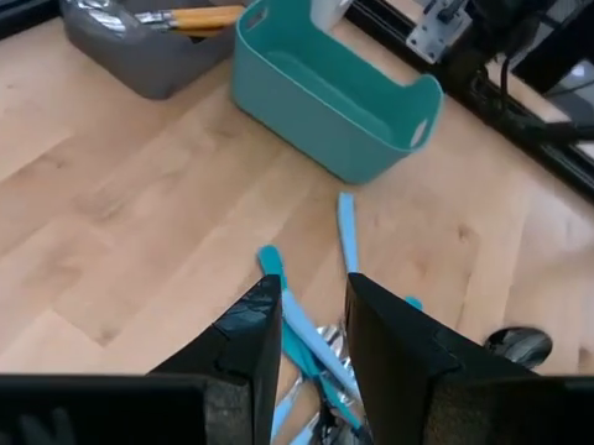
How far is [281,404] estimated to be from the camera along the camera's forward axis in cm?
28.5

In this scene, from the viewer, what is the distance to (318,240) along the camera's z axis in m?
0.373

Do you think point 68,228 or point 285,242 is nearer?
point 68,228

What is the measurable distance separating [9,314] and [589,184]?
0.704 metres

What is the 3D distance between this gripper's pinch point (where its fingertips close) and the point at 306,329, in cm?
20.6

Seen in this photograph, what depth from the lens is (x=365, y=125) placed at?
1.554ft

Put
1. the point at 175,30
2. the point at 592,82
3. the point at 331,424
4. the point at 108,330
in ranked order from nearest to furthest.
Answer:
the point at 108,330 < the point at 331,424 < the point at 175,30 < the point at 592,82

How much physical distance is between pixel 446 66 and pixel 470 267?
30.5 cm

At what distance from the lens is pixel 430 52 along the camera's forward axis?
0.585 m

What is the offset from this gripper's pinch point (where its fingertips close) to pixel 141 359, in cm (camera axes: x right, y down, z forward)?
(-10.9, 7.3, 15.5)

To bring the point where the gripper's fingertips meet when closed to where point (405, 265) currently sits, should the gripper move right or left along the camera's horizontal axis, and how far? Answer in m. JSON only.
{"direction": "right", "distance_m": 0.103}

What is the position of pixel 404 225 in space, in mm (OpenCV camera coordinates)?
(111, 3, 426)

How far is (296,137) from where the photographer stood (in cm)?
39.7

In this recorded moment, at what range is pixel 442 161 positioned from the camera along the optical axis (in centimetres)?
50.6

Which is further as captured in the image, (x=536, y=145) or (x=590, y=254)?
(x=536, y=145)

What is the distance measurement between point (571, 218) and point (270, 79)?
1.503 feet

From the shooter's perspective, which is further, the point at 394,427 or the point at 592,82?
the point at 592,82

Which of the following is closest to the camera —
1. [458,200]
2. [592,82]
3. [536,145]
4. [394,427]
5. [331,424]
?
[394,427]

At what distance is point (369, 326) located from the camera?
83 mm

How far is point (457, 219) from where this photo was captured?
18.29 inches

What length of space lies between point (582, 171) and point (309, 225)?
47.1cm

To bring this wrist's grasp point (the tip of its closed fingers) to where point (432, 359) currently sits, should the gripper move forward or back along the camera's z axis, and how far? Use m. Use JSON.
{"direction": "back", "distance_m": 0.047}

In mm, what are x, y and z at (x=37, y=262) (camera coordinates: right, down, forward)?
(-181, 28, 266)

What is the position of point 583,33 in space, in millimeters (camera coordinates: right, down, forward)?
(565, -373, 828)

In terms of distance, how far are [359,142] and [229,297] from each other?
0.574 ft

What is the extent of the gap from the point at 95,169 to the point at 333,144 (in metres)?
0.209

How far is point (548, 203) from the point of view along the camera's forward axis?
556mm
